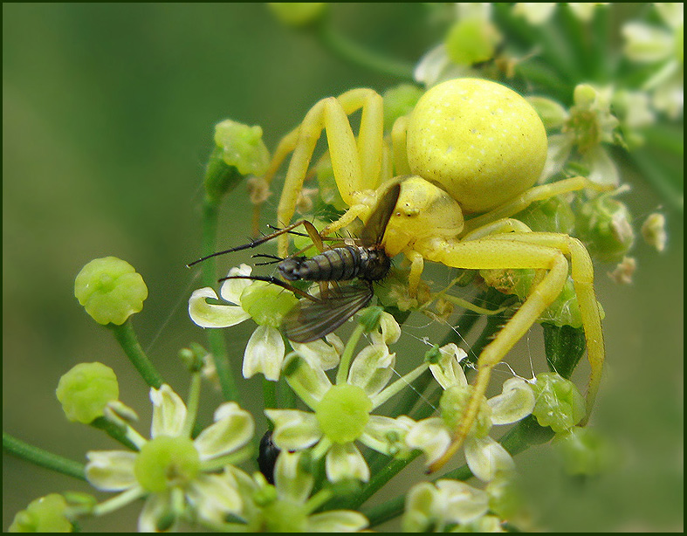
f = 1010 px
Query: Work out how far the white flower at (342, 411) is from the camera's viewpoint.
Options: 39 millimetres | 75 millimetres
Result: 39 millimetres
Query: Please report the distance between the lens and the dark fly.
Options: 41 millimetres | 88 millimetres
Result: 41 millimetres
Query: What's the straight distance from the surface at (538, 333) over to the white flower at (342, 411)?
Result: 10 millimetres
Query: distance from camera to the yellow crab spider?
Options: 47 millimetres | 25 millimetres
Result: 47 millimetres
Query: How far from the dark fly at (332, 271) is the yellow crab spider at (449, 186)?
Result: 9 millimetres
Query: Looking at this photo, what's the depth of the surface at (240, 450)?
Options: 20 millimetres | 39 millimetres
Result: 39 millimetres
